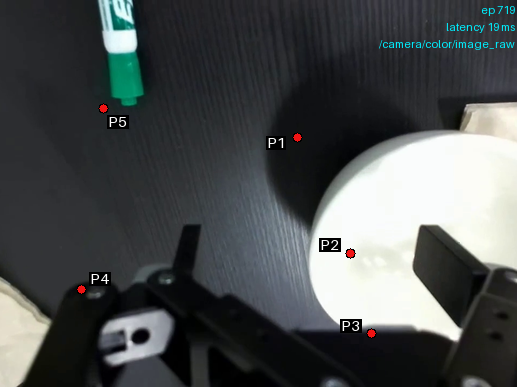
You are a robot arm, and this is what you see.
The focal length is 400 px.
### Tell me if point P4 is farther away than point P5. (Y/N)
N

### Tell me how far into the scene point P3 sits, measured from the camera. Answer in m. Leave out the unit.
0.096

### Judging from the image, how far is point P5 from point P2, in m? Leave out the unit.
0.172

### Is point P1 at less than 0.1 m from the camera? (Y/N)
N

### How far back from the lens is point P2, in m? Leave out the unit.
0.247

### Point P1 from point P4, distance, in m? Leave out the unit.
0.165

